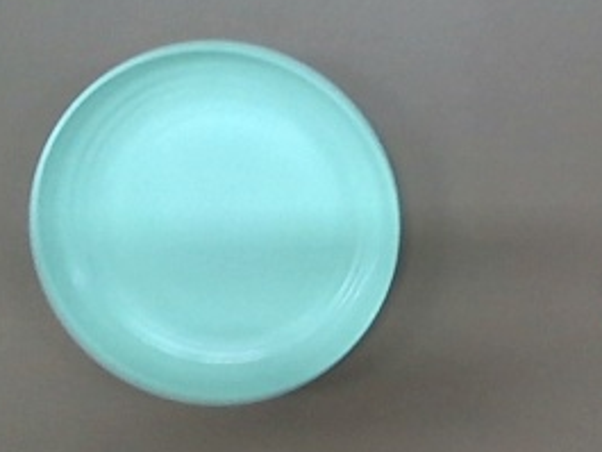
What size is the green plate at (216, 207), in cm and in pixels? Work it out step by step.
Actual size ≈ 19.7 cm
Edge pixels: (30, 222), (398, 222)
Size in pixels = 398 - 30 = 368 px
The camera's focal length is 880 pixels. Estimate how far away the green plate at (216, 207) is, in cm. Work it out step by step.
Distance from the camera = focal length · actual size / size in pixels = 880 · 19.7 / 368 = 47.1 cm
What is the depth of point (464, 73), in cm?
48.5
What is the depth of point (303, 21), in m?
0.478
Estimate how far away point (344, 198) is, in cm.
49.0
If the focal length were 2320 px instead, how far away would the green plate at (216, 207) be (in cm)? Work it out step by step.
Distance from the camera = focal length · actual size / size in pixels = 2320 · 19.7 / 368 = 124.2 cm
